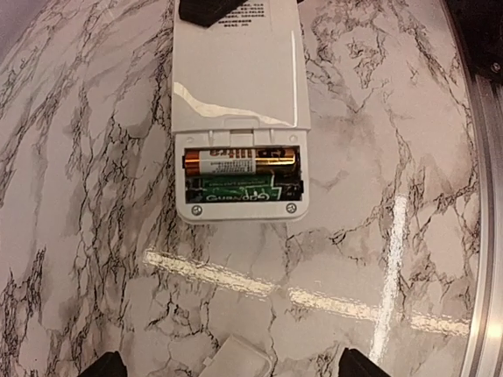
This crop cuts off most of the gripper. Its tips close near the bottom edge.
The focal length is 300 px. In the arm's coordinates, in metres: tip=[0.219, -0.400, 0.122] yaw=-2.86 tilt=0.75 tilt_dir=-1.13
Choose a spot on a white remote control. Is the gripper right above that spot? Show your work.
White remote control: at (238, 79)
Spot straight below the gripper: (255, 340)
Error right in the picture: about 0.007 m, after correcting for the viewing angle (in raw pixels, the point is left of the landing spot)
Error up in the picture: about 0.105 m
Picture right, in the arm's axes = (cos(yaw), sin(yaw)) = (cos(-2.86), sin(-2.86)) = (-0.961, -0.278)
Picture up, in the arm's axes = (-sin(yaw), cos(yaw)) = (0.278, -0.961)
Move = error right * picture right + error up * picture up = 0.007 * (-0.961, -0.278) + 0.105 * (0.278, -0.961) = (0.022, -0.103) m
Goal = tip + move = (0.219, -0.400) + (0.022, -0.103) = (0.241, -0.503) m
Length of the move = sqrt(0.022^2 + (-0.103)^2) = 0.105 m
Lined up (within 0.02 m)? 0.105 >= 0.02, so no
